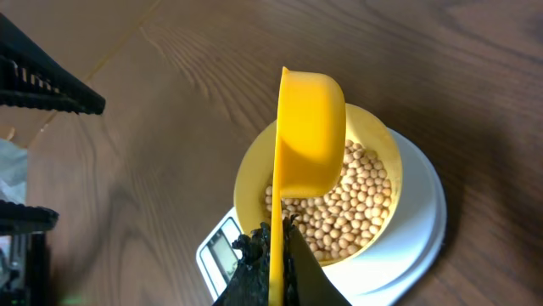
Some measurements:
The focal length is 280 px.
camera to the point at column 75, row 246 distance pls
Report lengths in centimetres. 43.2
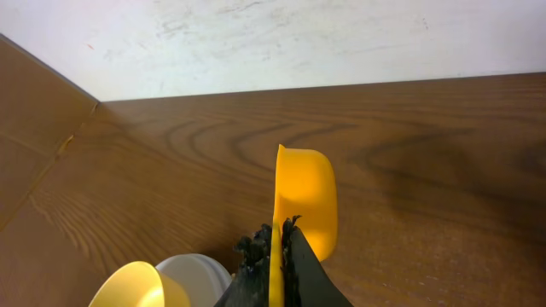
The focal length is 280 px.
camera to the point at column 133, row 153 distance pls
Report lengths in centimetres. 58.2
